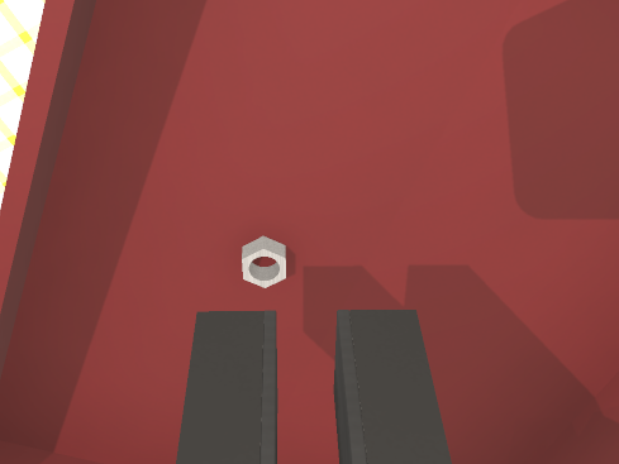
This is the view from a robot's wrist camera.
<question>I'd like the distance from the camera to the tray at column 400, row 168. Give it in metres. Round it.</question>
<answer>0.16</answer>
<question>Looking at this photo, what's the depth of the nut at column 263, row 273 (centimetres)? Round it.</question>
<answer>17</answer>
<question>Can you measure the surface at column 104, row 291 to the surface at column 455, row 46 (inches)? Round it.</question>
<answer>4</answer>
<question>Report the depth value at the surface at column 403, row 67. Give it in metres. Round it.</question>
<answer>0.15</answer>
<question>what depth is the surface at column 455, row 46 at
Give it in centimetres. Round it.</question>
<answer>15</answer>
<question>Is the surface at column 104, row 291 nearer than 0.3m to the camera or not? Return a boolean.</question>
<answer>true</answer>
